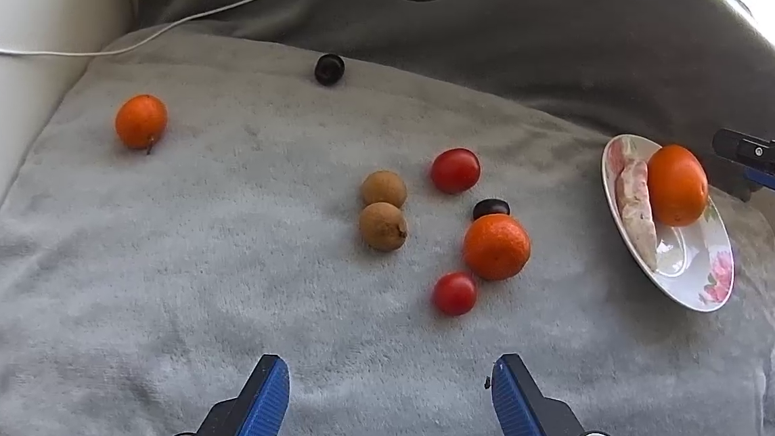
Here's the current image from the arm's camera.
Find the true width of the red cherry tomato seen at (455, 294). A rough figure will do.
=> 3 centimeters
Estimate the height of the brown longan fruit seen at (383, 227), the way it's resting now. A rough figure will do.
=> 2 centimeters
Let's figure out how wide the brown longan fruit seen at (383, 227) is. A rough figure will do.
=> 3 centimeters
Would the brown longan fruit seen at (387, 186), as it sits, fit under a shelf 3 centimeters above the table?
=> yes
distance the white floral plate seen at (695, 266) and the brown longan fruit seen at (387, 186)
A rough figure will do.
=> 30 centimeters
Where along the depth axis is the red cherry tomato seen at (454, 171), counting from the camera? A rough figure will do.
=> 27 centimeters
